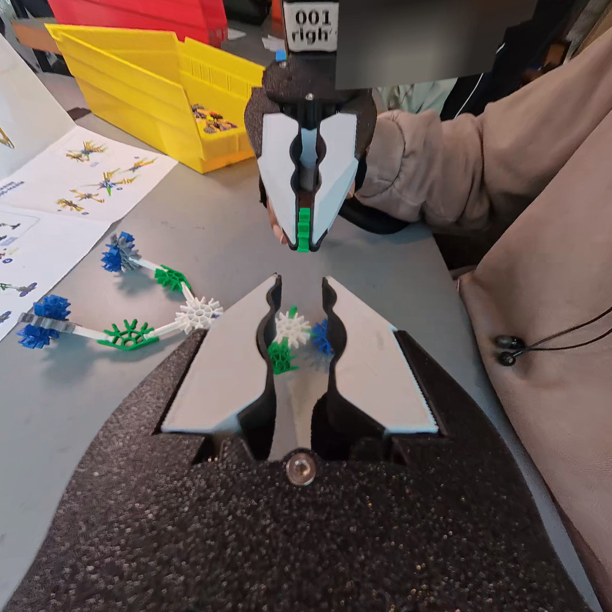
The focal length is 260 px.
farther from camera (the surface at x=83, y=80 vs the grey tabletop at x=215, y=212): surface at x=83, y=80
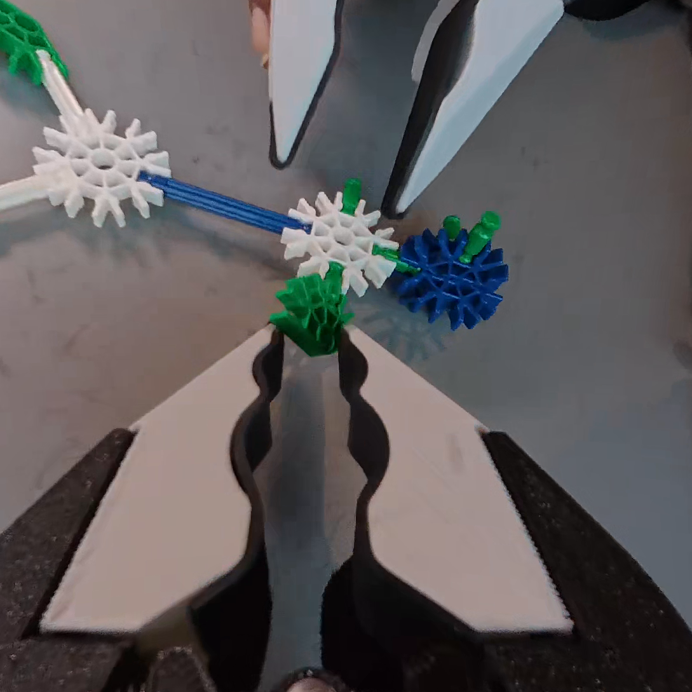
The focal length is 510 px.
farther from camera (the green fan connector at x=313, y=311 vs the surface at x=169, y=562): green fan connector at x=313, y=311
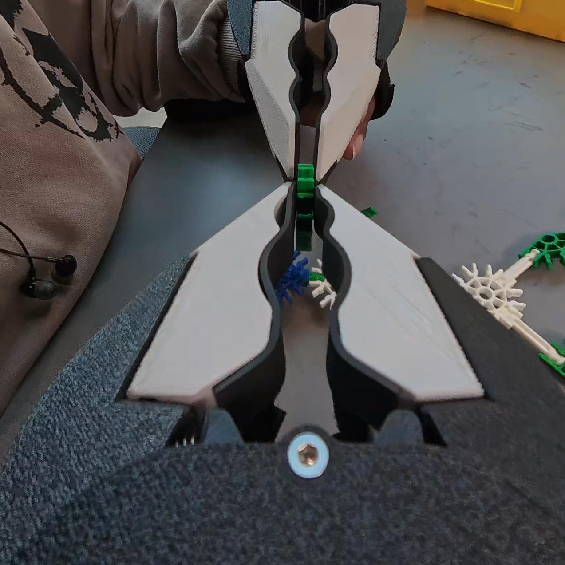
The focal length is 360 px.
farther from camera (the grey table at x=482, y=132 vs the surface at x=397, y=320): grey table at x=482, y=132
